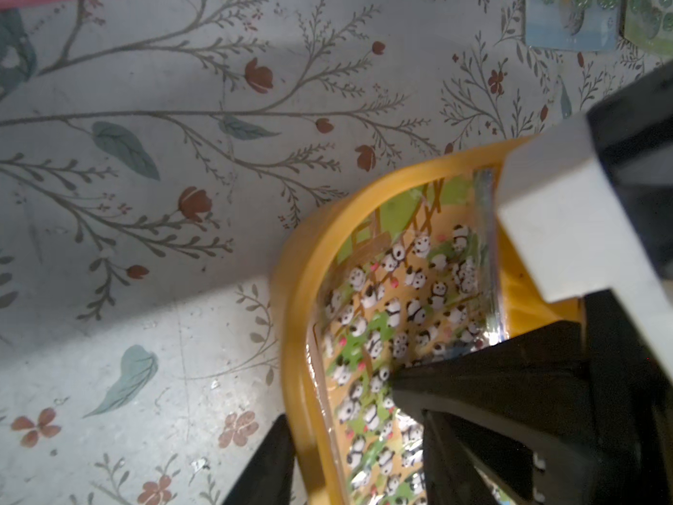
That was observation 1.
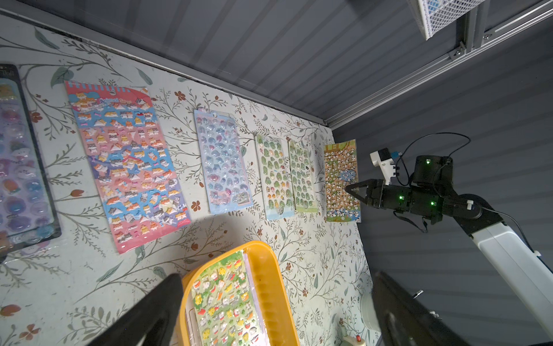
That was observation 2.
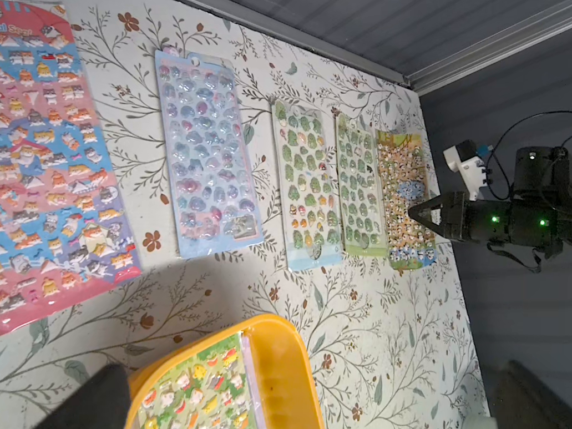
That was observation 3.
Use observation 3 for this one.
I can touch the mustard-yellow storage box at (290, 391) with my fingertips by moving 0.7in left, 8.8in down and 5.9in forward.
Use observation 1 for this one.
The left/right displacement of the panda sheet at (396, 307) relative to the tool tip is 0.7in right.
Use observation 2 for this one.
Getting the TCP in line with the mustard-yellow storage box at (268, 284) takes 0.5in left and 8.8in down.
